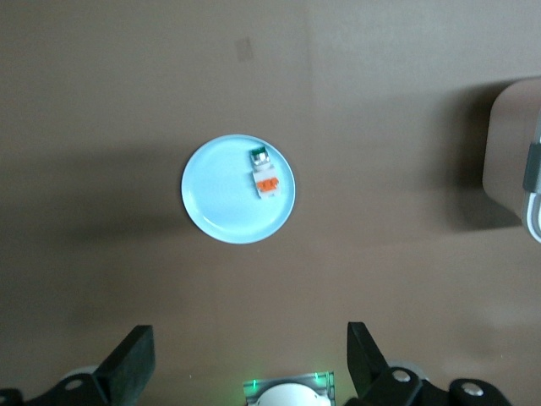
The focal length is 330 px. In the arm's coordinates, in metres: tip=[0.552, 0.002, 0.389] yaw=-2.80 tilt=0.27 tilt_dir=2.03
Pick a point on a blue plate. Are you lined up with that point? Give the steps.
Blue plate: pixel (224, 205)
Spot straight below the gripper: (258, 165)
Gap right in the picture ~ -0.059 m
Gap up in the picture ~ -0.071 m
Picture right, in the arm's axes = (cos(yaw), sin(yaw)) = (cos(-2.80), sin(-2.80)) = (-0.942, -0.335)
Picture up, in the arm's axes = (-sin(yaw), cos(yaw)) = (0.335, -0.942)
Move = gap right * picture right + gap up * picture up = -0.059 * (-0.942, -0.335) + (-0.071) * (0.335, -0.942) = (0.032, 0.087) m
Target = tip + move = (0.552, 0.002) + (0.032, 0.087) = (0.584, 0.089) m
Length of the move = sqrt(0.032**2 + 0.087**2) = 0.093 m
Lined up (within 0.02 m)? 0.093 >= 0.02, so no
